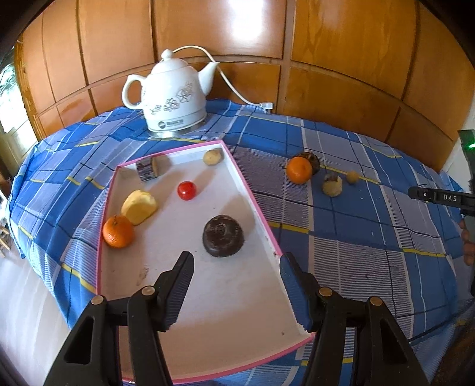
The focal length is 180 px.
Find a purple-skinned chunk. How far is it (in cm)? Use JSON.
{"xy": [147, 168], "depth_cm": 24.6}
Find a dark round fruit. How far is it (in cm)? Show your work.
Position in the image: (223, 235)
Edges: (214, 217), (230, 255)
Span in pixels = sqrt((230 - 214)^2 + (255 - 217)^2) = 41 px
Physical span: about 4.4 cm
Depth = focal length * physical span / span in pixels = 180 * 4.4 / 41 = 19.3 cm
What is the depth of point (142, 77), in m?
0.29
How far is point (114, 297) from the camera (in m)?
0.15
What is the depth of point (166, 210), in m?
0.23
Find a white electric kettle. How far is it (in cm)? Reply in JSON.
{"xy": [172, 99], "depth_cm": 30.4}
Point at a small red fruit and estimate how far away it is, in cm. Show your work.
Position in the image: (187, 190)
Edges: (176, 190), (196, 190)
Span in pixels = 196 - 176 = 20 px
Physical span: about 2.7 cm
Depth = focal length * physical span / span in pixels = 180 * 2.7 / 20 = 24.3 cm
